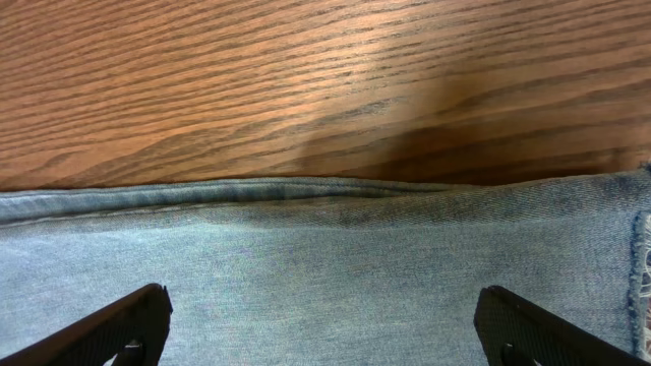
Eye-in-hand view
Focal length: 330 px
(1) Can you tell how far pixel (103,207) is from the camera?
Solution: 20.6 centimetres
(2) What's the distance to pixel (199,88) from the camera position?
Solution: 16.6 centimetres
(3) Pixel (646,212) — depth?
Solution: 13.3 centimetres
(4) What is the distance between pixel (247,75) and pixel (103,207), measured point to point?
Solution: 13.1 centimetres
(5) How far does the camera sit from pixel (526,112)?
Solution: 13.5 centimetres
(6) What depth would a depth sensor at the camera report for pixel (236,253)?
Solution: 19.2 centimetres
(7) camera to pixel (247,75) distance pls
Solution: 15.8 centimetres
